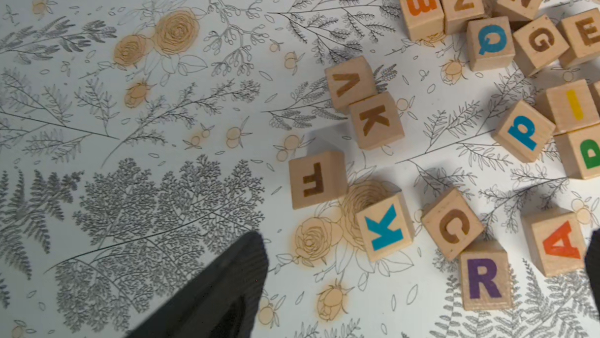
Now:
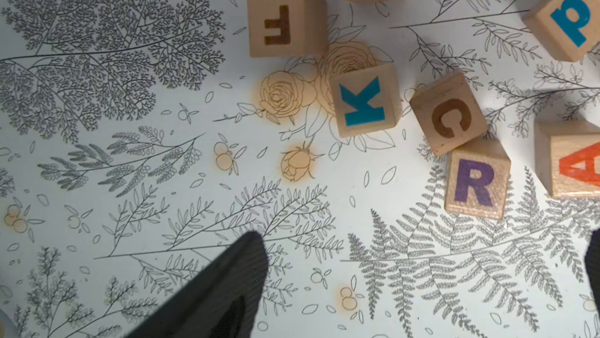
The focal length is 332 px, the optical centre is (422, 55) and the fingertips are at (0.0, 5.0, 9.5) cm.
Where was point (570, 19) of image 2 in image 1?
[522, 132]
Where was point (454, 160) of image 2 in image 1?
[463, 261]
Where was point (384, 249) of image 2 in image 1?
out of view
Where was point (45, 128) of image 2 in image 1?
[98, 320]
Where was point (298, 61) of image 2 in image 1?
[326, 206]
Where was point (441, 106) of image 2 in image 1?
[444, 217]
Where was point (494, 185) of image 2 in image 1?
[499, 276]
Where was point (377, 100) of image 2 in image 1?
[395, 223]
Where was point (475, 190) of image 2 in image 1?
[485, 285]
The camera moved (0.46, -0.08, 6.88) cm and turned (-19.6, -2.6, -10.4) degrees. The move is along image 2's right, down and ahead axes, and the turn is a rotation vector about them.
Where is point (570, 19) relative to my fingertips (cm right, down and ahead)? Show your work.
In image 1: (522, 132)
Lens distortion: small
Without the rotation = (522, 132) rotated by (19.6, 2.6, 10.4) degrees = (530, 36)
Shift in x = 530 - 570 = -40 px
Pixels from centre = 530 - 422 = 108 px
Depth = (focal length * move right - pixels from centre * move ahead) / shift = (332 * 0.46 - 108 * 6.88) / (-40) = (152.72 - 743.04) / (-40) = -590.32 / (-40) = 14.8 cm
Right of the camera = (x - centre x) * depth / focal length = (570 - 422) * 14.8 / 332 = 6.6 cm
Down from the camera = (y - centre y) * depth / focal length = (19 - 55) * 14.8 / 332 = -1.6 cm
From the fingertips = (right, down, depth) - fingertips = (6.6, -1.6, 14.8) - (0.0, 5.0, 9.5) = (6.6, -6.6, 5.3) cm
Would the fingertips close on that exact spot? no
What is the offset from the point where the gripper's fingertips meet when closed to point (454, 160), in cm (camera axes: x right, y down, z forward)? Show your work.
In image 1: (463, 261)
Lens distortion: small, but non-square pixels can throw off triangulation
Depth by eye ≈ 16.3 cm
Right of the camera ≈ 1.6 cm
Down from the camera ≈ 4.8 cm
From the fingertips = (right, down, depth) - fingertips = (1.6, 4.8, 16.3) - (0.0, 5.0, 9.5) = (1.6, -0.2, 6.8) cm
Would the fingertips close on that exact spot? no
